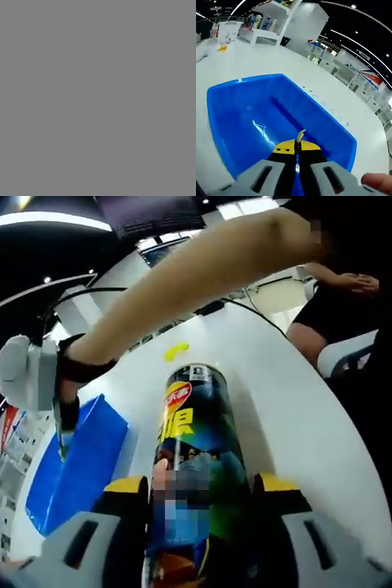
**Question:** Would you say the box located at [264, 118] or the spot at pixel [354, 78] is farther from the camera?
**Answer:** the spot at pixel [354, 78]

**Question:** In this image, is the spot at pixel [367, 130] over 15 cm away from the camera? Return a boolean.
**Answer:** true

**Question:** Find the depth of the spot at pixel [232, 116]. In centimetres, please.
**Answer:** 14.3 cm

**Question:** How much distance separates the camera from the spot at pixel [257, 110] in centimetres?
**Answer:** 18.1 cm

